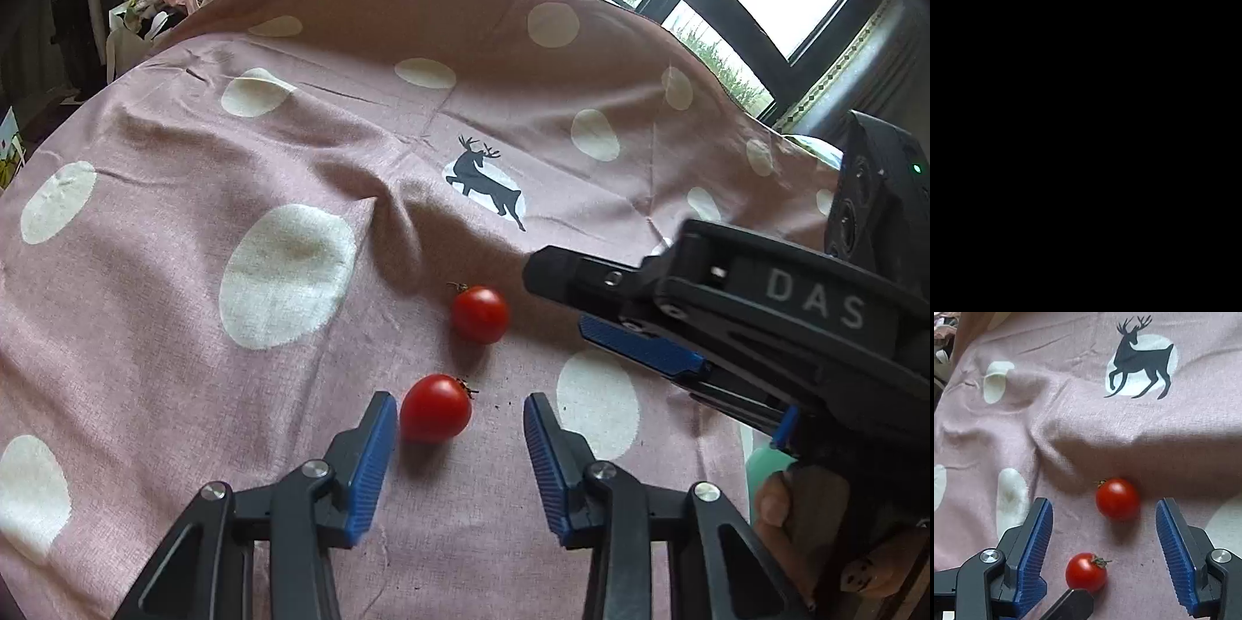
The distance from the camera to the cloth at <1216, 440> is 14 cm.
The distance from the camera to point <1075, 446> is 19 cm.
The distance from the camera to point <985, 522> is 25 cm.
